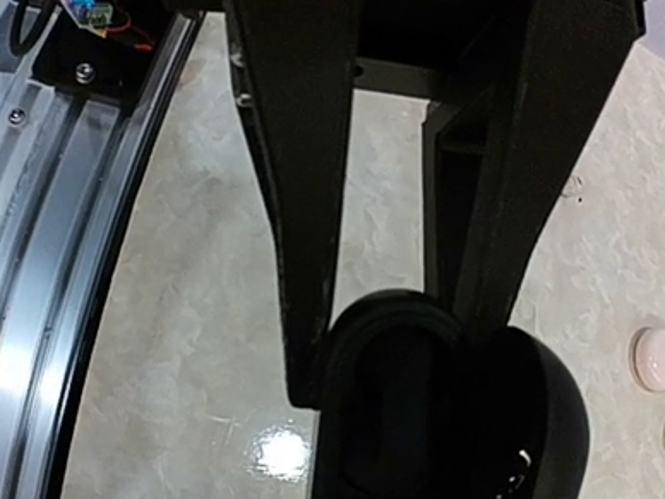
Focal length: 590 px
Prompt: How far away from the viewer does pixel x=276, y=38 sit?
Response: 3.2 inches.

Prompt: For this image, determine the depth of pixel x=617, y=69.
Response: 3.4 inches.

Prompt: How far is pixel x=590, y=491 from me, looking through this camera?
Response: 13.8 inches.

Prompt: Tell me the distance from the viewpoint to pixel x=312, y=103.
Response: 3.3 inches.

